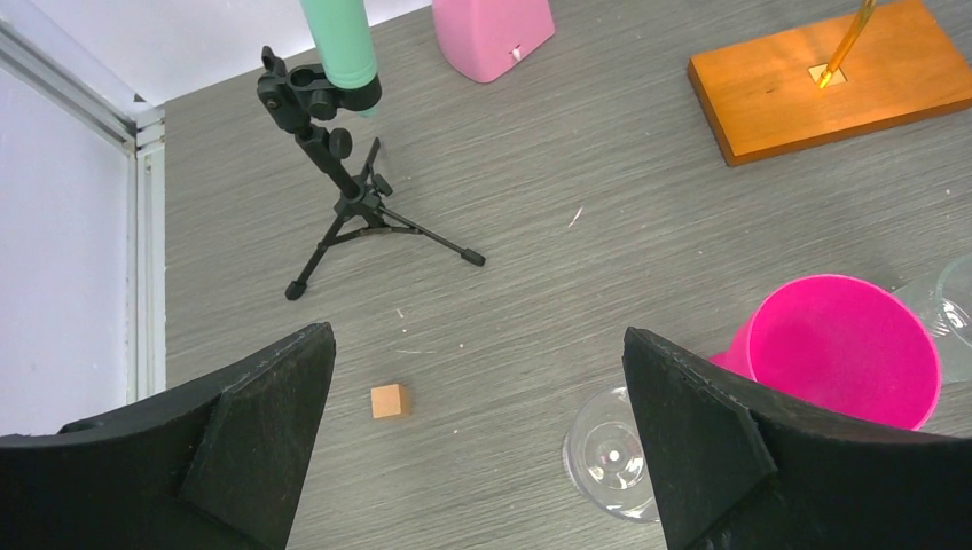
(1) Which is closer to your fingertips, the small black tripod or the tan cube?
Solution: Pretty sure it's the small black tripod.
